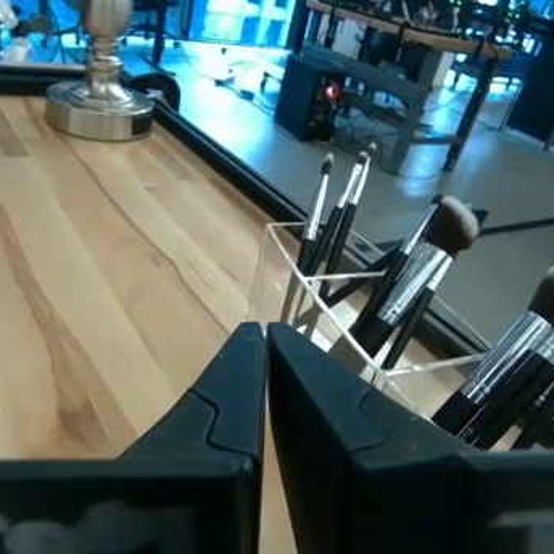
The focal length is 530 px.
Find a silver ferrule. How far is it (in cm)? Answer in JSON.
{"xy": [529, 329], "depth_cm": 21.8}
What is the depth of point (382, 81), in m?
3.355
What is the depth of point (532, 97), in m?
4.497
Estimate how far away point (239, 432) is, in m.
0.063
